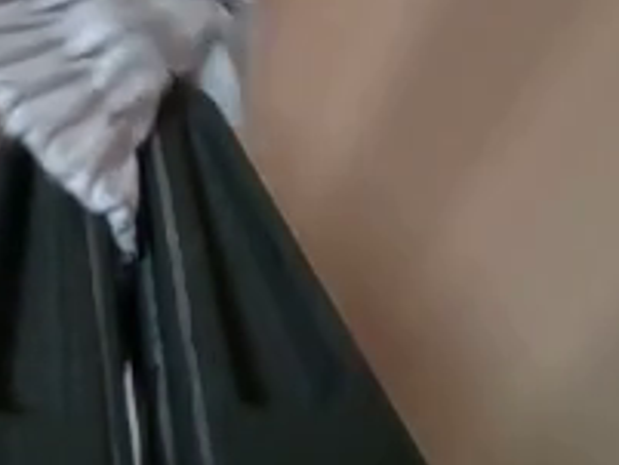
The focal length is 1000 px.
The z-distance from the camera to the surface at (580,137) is 67.7cm.
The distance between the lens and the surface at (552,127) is 68.1cm.
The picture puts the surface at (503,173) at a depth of 71.7cm.
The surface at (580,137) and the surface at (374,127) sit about 13.2cm from each other.
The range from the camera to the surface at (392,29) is 67.7cm.
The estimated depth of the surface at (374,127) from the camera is 73.3cm.
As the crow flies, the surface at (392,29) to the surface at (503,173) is 12.3cm.
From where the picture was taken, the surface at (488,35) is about 65.6cm away.
